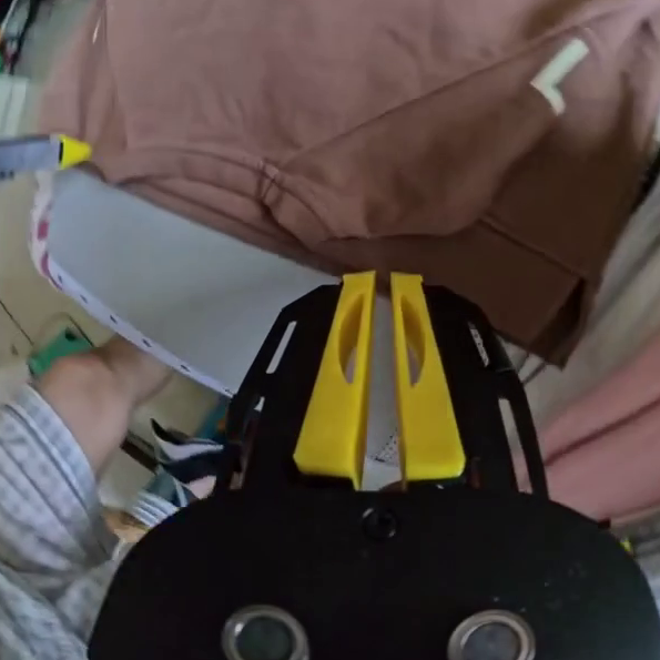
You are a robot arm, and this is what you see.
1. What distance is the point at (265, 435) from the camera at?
7.2 centimeters
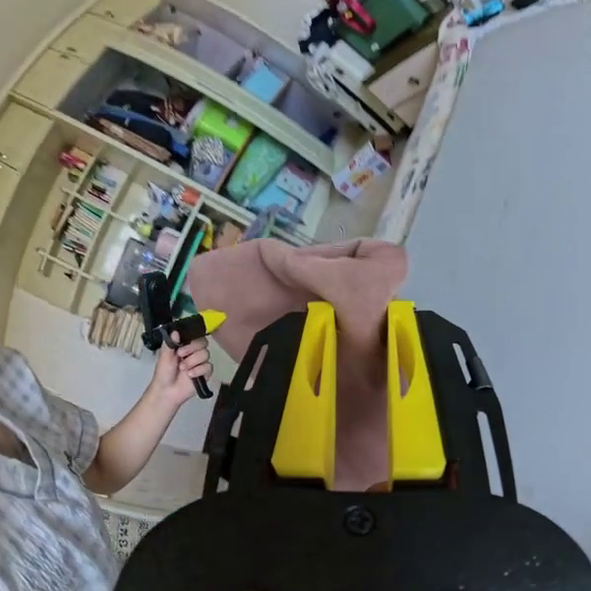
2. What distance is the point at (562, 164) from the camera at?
18.8 centimeters
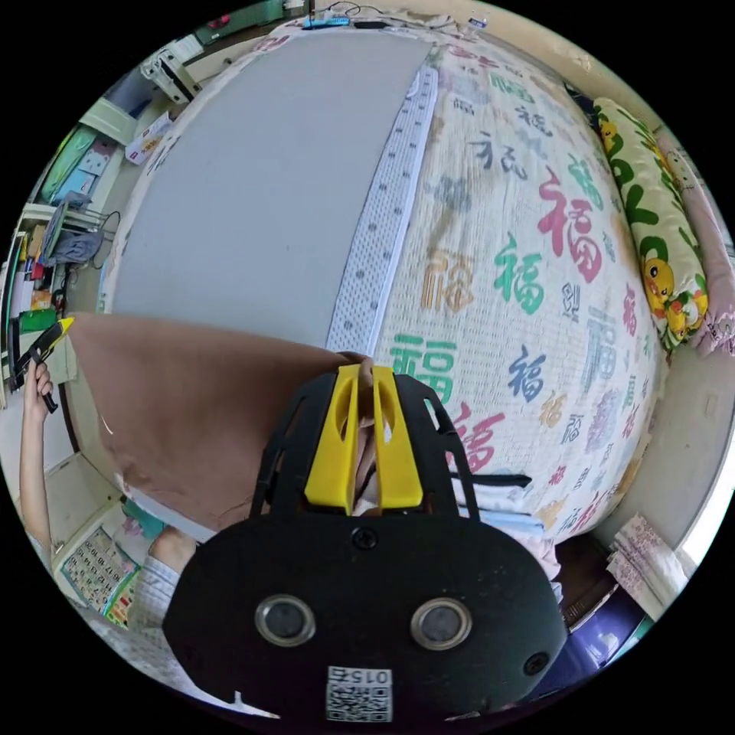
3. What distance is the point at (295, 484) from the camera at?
6.1 centimeters
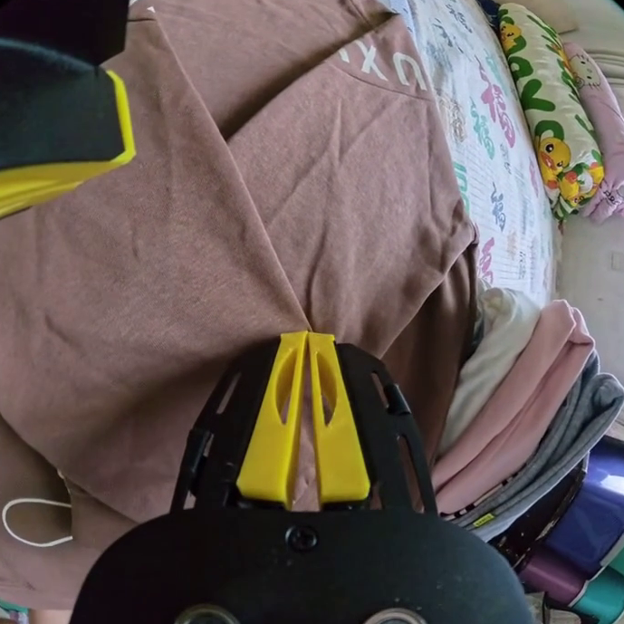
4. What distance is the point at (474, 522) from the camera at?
18.7 centimeters
